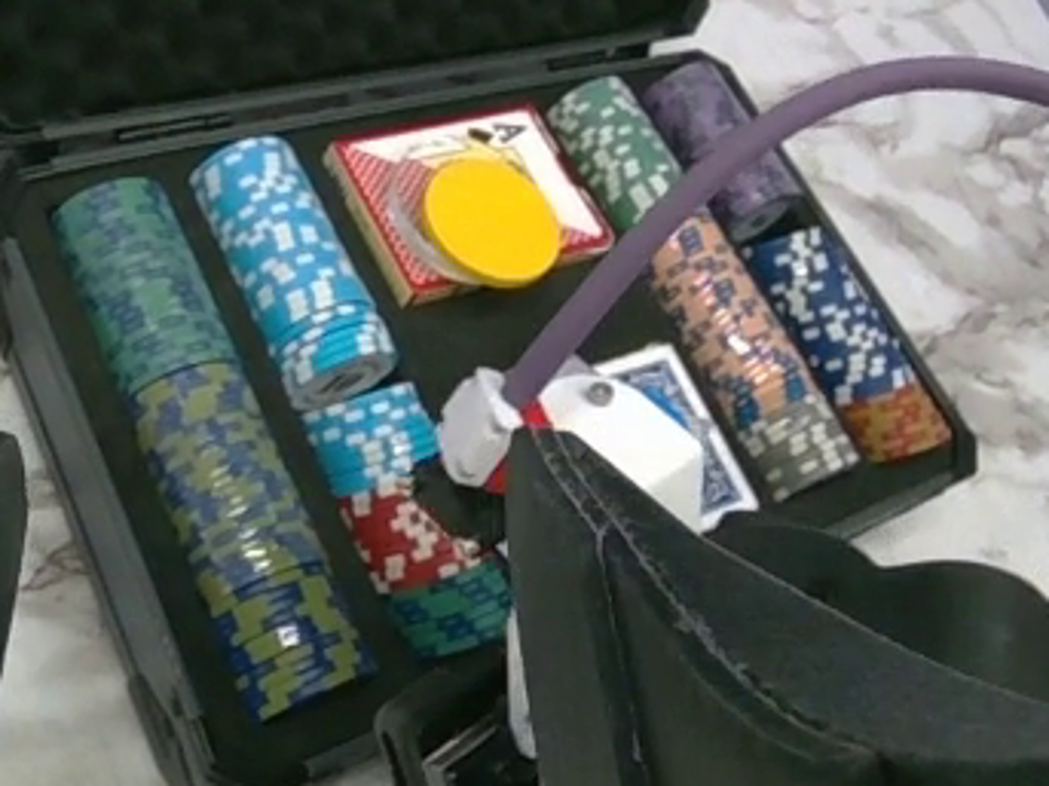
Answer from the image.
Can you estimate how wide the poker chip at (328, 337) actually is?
~3.5 cm
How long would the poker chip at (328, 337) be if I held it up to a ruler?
~9.3 cm
